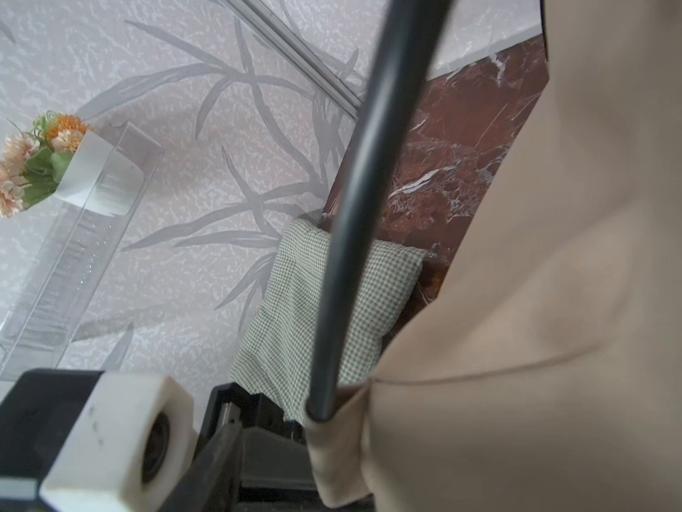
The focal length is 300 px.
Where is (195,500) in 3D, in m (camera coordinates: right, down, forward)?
(-0.032, 0.050, 0.064)

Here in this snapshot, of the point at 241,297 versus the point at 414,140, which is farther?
the point at 241,297

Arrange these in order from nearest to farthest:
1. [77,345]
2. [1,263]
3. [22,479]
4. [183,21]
1. [22,479]
2. [1,263]
3. [77,345]
4. [183,21]

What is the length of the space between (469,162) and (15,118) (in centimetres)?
64.1

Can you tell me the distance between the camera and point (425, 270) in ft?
1.334

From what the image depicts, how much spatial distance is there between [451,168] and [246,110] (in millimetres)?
405

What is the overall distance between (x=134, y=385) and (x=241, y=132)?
1.944 feet

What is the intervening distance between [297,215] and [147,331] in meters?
0.373

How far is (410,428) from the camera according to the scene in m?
0.114

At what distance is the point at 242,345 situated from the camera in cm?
61.6

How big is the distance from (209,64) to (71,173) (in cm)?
31.3

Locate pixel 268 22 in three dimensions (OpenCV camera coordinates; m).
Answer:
(-0.139, -0.411, 0.574)

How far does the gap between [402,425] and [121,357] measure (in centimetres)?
59.6

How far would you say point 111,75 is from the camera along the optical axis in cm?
46.2

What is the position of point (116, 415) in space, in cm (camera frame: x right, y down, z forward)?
(-5.9, 3.9, 7.3)

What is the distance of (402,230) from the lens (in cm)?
46.0

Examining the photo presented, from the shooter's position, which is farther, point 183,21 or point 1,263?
point 183,21

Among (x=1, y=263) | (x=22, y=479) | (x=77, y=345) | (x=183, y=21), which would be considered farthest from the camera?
(x=183, y=21)

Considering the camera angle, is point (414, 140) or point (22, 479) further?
point (414, 140)

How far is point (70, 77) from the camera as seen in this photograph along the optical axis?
0.432 m

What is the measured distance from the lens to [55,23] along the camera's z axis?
1.362ft

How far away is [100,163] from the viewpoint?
14.59 inches

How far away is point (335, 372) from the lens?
0.067 metres
